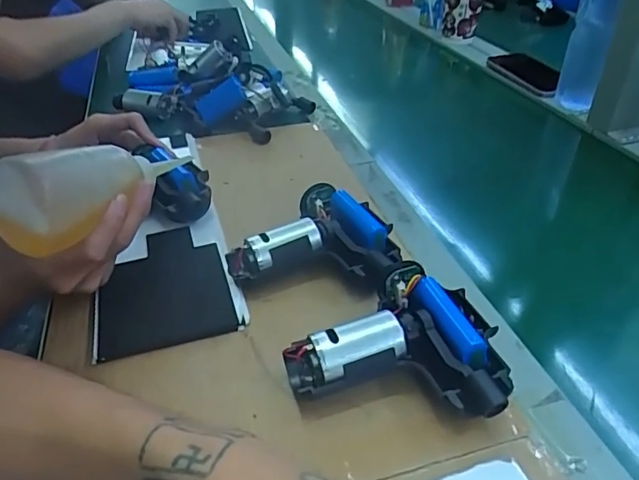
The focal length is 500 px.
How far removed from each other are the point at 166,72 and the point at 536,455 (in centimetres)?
66.9

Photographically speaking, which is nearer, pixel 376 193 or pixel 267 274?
pixel 267 274

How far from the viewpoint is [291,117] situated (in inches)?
27.37

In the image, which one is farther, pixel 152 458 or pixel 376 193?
pixel 376 193

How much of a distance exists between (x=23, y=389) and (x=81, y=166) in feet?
0.48

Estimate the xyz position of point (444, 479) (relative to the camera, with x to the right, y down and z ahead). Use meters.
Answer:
(0.070, 0.135, 0.282)

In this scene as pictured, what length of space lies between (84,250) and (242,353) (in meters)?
0.13

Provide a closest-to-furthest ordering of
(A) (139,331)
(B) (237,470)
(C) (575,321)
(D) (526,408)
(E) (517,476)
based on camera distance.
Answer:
(B) (237,470) → (E) (517,476) → (D) (526,408) → (A) (139,331) → (C) (575,321)

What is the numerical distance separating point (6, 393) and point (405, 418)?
0.750ft

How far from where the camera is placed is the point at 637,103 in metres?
0.62

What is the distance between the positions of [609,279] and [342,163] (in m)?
0.82

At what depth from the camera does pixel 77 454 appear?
23.6 cm

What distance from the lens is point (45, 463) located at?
0.24 metres

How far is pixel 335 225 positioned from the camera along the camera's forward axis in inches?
16.80

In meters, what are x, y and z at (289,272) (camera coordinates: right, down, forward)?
(-0.025, 0.027, 0.412)

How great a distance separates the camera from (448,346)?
0.32 meters

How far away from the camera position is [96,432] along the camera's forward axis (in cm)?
23.8

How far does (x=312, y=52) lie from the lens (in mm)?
1878

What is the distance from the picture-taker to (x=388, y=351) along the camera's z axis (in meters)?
0.32

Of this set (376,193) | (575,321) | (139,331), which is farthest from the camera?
(575,321)

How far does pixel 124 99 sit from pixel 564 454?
666 mm

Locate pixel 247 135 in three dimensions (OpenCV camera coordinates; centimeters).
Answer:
(-9.3, -13.5, 64.7)

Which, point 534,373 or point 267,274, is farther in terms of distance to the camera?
point 267,274
